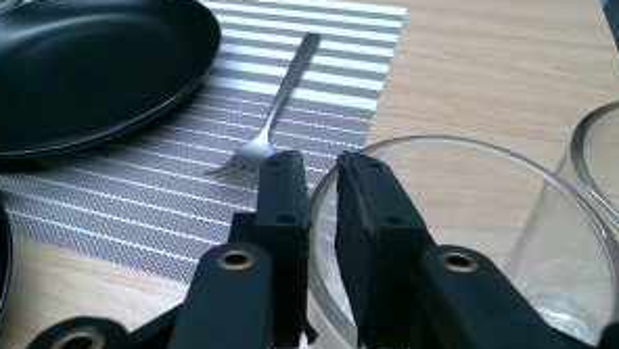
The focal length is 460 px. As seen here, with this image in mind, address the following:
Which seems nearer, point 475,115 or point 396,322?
point 396,322

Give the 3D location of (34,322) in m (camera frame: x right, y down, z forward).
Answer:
(-0.124, 0.067, 0.197)

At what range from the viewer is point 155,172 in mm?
262

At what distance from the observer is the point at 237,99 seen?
1.016 feet

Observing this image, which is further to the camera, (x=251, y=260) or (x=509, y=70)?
(x=509, y=70)

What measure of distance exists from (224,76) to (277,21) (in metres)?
0.087

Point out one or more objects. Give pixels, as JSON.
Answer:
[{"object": "clear glass", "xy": [469, 207]}]

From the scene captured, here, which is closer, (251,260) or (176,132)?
(251,260)

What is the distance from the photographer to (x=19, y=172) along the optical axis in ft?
0.862

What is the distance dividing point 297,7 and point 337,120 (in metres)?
0.162

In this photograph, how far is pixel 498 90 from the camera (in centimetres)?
31.2

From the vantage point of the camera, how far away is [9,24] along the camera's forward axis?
1.146ft

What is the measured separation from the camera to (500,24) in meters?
0.376

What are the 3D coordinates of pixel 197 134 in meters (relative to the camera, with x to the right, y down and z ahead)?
(-0.071, -0.025, 0.284)

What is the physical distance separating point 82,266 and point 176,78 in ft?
0.476

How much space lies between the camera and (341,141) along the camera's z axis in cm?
27.8

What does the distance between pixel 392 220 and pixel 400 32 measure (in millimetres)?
321

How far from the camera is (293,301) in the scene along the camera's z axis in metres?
0.080
